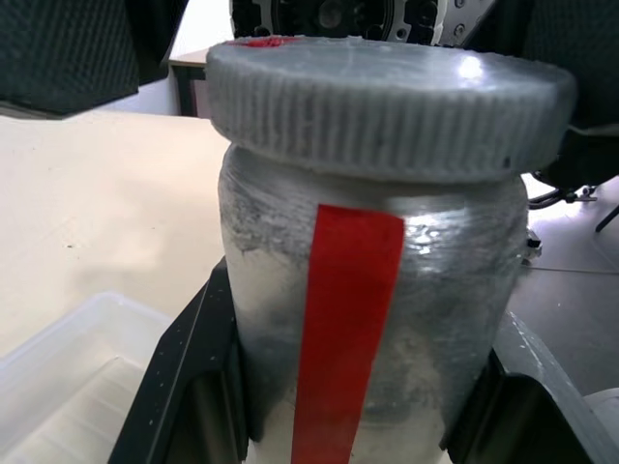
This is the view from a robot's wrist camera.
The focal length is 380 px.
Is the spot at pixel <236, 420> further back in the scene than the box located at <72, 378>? No.
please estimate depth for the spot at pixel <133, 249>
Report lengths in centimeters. 32.3 centimeters.
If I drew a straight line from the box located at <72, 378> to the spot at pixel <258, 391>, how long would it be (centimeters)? 20.0 centimeters.
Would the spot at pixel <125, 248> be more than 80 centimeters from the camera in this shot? No.
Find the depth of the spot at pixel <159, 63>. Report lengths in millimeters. 71 millimeters.
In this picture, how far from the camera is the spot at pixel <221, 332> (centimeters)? 6.2 centimeters.
